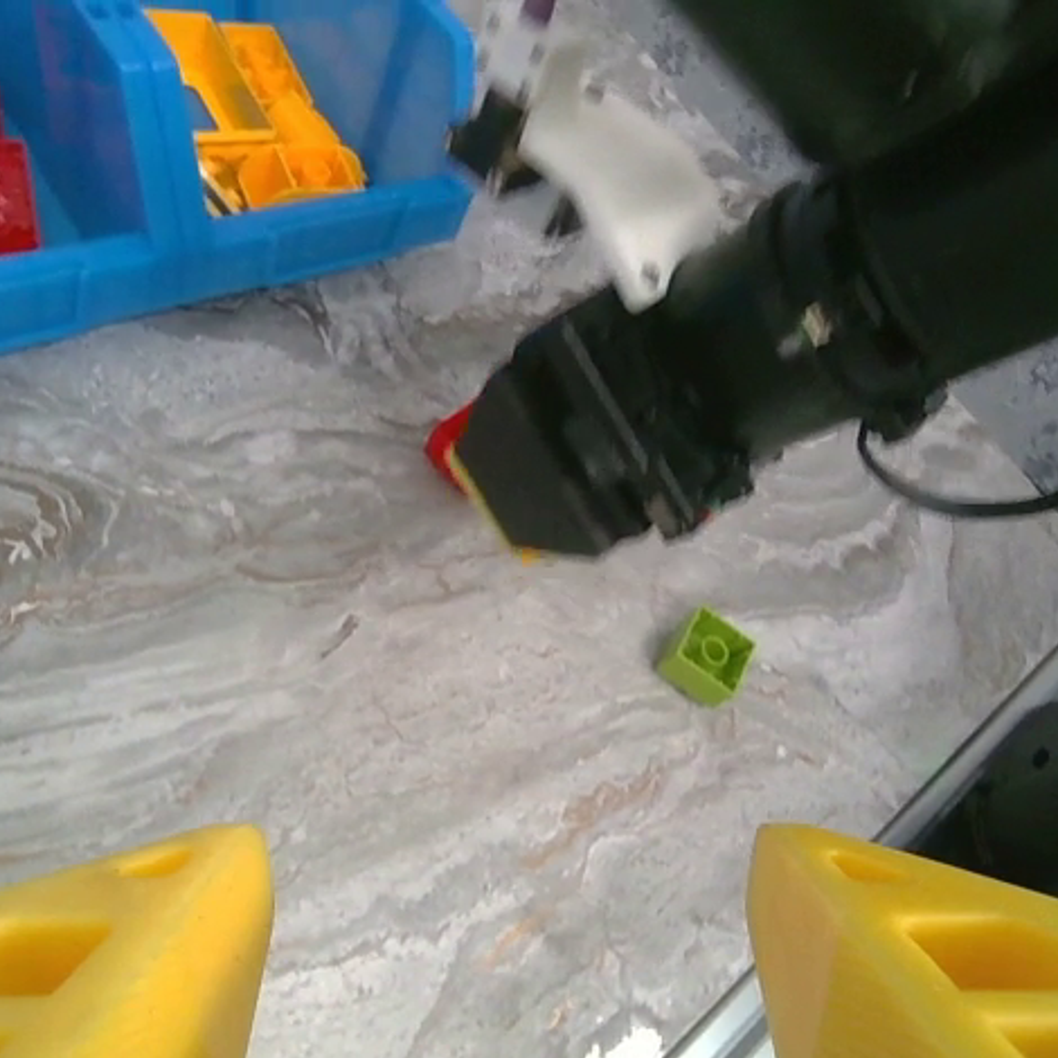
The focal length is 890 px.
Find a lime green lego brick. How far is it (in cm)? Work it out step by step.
Position in the image: (703, 662)
Edge pixels: (684, 694), (731, 625)
Size in pixels = sqrt((731 - 684)^2 + (694 - 625)^2) = 83 px
Physical size ≈ 3.8 cm
Depth = focal length * physical size / size in pixels = 890 * 3.8 / 83 = 40.7 cm
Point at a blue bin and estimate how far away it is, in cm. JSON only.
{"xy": [88, 79], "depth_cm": 33.2}
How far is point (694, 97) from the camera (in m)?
0.674
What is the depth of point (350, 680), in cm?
34.7
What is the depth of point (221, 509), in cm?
36.3
